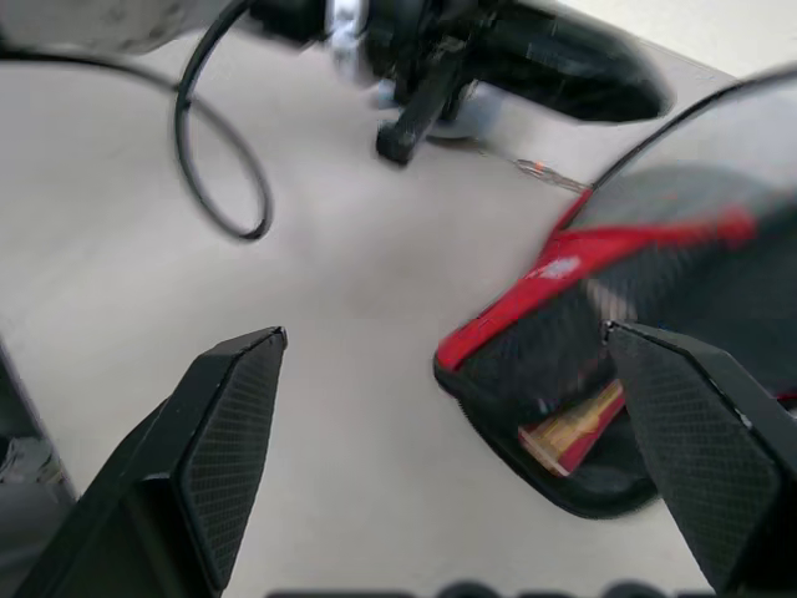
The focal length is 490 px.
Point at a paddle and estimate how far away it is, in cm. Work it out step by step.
Pixel: (575, 429)
Endpoints: (534, 457), (618, 412)
Size in the image = √((618 - 534)² + (457 - 412)²) = 95 px
True size ≈ 4.9 cm
Distance = focal length · true size / size in the image = 490 · 4.9 / 95 = 25.3 cm
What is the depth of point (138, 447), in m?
0.063
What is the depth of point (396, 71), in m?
0.185
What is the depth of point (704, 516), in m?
0.071
